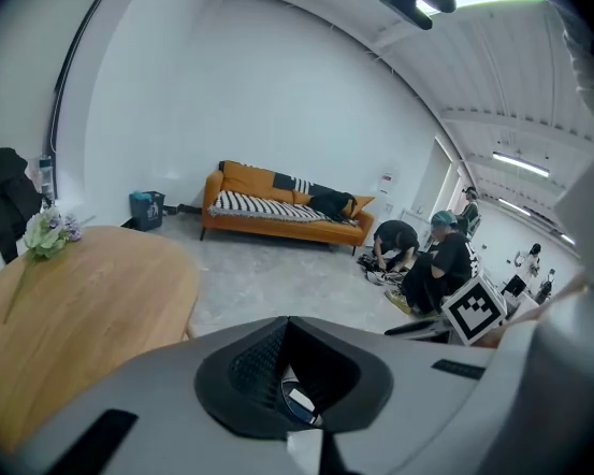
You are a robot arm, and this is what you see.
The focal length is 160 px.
Can you measure the spot at (251, 211) to the spot at (269, 157), in meters? -> 0.83 meters
what depth is the spot at (257, 157) at
I need it in meters. -> 1.59 meters
How far is the spot at (322, 217) from where the picture was taken, in meters? -> 1.51 meters
From the camera, how far is the spot at (251, 211), in meters? -> 1.15 meters
Of the spot at (269, 157) and the spot at (203, 160), is the latter farther from the camera? (yes/no) -> no
